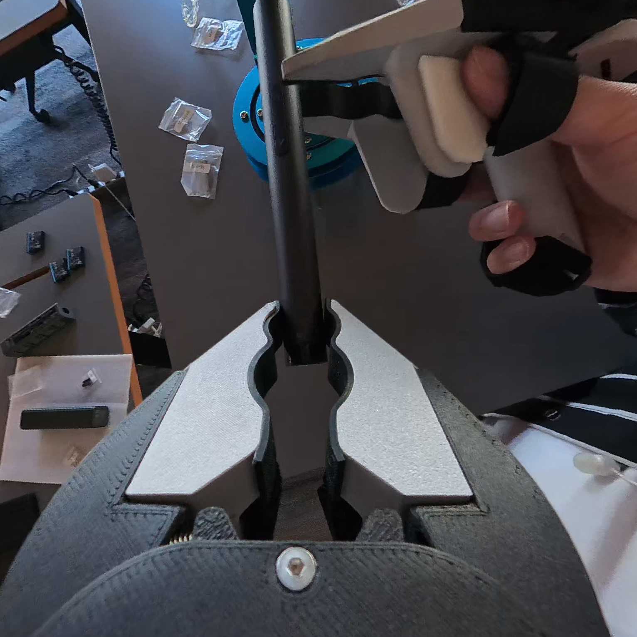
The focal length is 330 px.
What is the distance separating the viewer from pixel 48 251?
843 millimetres

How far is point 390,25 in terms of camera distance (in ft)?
0.405

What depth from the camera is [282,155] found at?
0.447 feet

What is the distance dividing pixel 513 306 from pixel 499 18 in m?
0.220

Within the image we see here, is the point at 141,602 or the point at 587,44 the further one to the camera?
the point at 587,44

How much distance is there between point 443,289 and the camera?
12.03 inches

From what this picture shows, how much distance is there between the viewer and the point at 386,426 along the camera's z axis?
0.253ft

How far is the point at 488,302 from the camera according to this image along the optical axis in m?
0.297

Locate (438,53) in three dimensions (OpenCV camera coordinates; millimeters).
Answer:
(43, -96, 130)

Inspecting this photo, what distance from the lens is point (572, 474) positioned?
233 millimetres

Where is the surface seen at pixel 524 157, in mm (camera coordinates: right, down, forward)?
(93, -72, 159)

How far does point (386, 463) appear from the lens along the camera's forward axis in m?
0.068

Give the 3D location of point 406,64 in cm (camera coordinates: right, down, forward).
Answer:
(3.2, -9.3, 13.0)

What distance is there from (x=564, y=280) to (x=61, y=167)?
2357mm

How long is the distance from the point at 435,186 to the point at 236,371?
0.475 ft

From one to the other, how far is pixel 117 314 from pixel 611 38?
0.877 m

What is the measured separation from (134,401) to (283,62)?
76.1 cm

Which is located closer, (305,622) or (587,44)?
(305,622)

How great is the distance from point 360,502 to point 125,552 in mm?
44

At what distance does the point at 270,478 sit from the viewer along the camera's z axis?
8.0 cm
